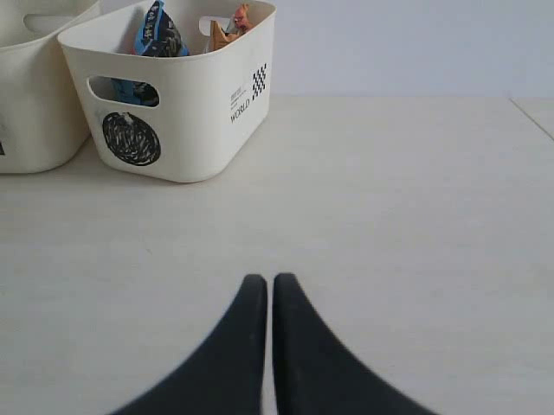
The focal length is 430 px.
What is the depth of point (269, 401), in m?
0.271
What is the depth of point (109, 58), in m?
0.388
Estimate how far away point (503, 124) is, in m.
0.587
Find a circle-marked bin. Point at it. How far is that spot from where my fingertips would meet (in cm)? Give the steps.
Where the fingertips would meet: at (273, 302), depth ≈ 12.0 cm
Circle-marked bin: at (183, 140), depth ≈ 42.9 cm
Ahead = object depth - fingertip depth = 42.9 - 12.0 = 30.9 cm
Right of the fingertips ≈ -9.2 cm
Down from the fingertips ≈ -8.1 cm
Distance = √(ahead² + right² + down²) = √(30.9² + (-9.2)² + (-8.1)²) = 33.2 cm
